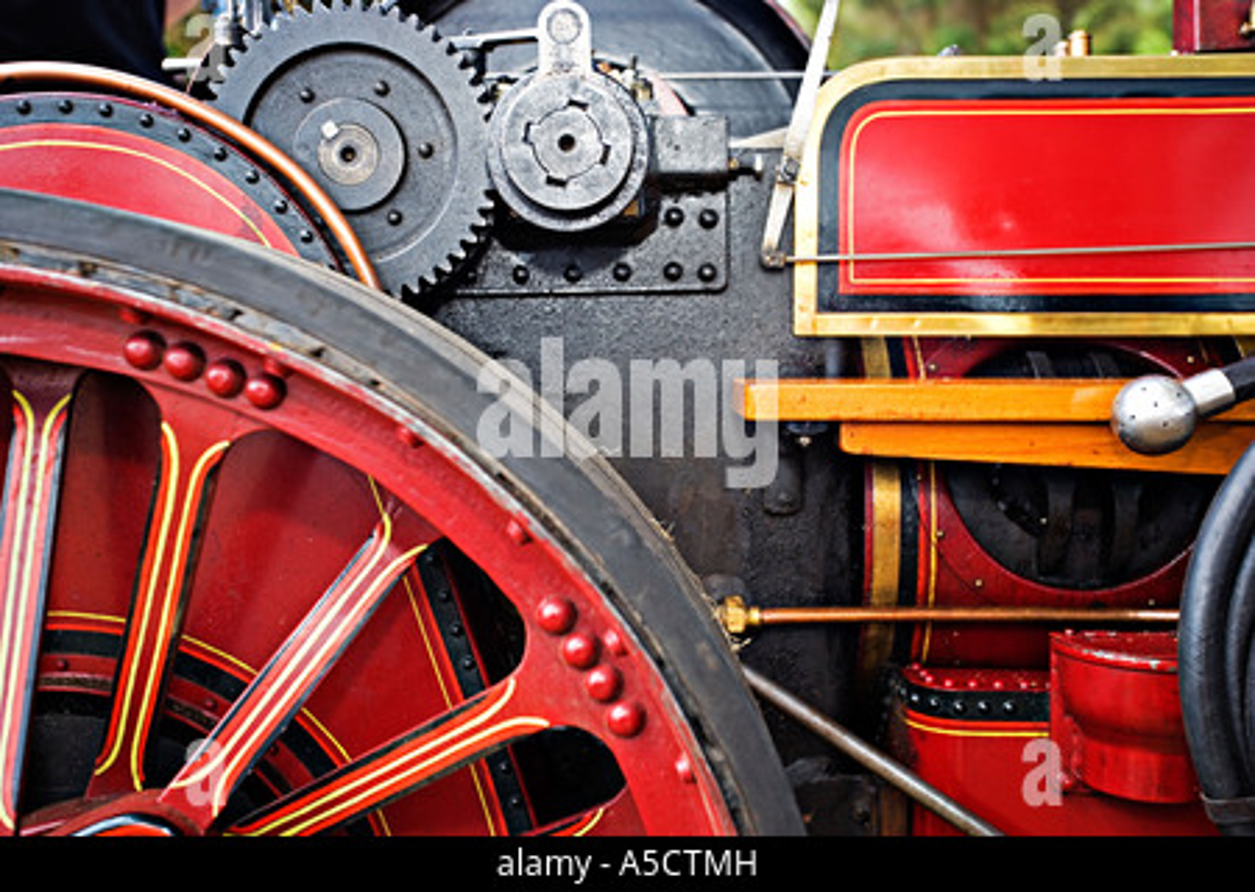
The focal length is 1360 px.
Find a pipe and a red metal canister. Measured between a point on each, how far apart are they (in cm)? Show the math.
Pipe: at (868, 756), depth ≈ 187.0 cm
Red metal canister: at (1122, 714), depth ≈ 177.6 cm
Offset in the image plane ≈ 32.3 cm
Depth offset = 187.0 − 177.6 = 9.4 cm
Straight-line distance = √(offset in the image plane² + depth offset²) = √(32.3² + 9.4²) = 33.6 cm
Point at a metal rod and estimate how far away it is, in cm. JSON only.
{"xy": [751, 614], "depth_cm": 193.1}
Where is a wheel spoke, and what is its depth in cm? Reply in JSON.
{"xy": [157, 600], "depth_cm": 156.6}
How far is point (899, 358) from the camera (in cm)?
194.5
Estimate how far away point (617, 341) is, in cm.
197.0
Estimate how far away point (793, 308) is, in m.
1.94
